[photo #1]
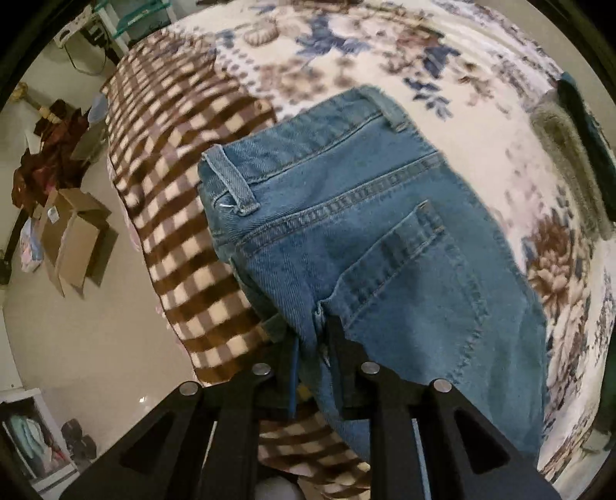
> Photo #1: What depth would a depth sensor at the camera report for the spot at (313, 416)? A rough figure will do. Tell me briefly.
Estimated at 7 in.
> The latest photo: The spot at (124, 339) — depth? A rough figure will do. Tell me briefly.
It's roughly 28 in from the lens.
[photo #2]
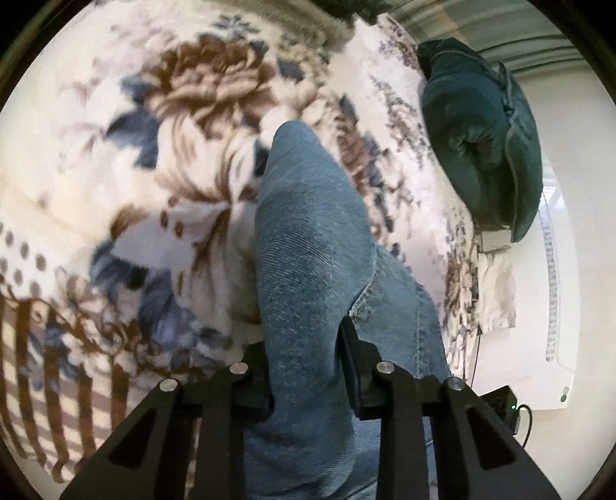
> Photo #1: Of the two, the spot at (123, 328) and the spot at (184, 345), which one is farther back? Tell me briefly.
Probably the spot at (123, 328).
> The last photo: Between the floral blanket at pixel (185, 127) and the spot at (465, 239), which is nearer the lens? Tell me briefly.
Going with the floral blanket at pixel (185, 127).
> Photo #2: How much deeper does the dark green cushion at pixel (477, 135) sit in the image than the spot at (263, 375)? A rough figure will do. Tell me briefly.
The dark green cushion at pixel (477, 135) is farther by 13 in.
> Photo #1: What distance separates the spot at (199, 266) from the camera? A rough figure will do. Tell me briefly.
It's 7 in away.
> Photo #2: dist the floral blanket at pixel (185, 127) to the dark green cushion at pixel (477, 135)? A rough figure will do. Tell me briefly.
My estimate is 23 in.
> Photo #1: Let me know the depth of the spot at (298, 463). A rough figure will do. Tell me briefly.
7 in.
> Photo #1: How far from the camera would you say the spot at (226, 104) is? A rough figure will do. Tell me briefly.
Looks like 8 in.
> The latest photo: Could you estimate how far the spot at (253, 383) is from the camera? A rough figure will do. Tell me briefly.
About 3 in.
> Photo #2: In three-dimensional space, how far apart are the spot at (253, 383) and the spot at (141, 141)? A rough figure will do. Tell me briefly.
Close to 7 in.
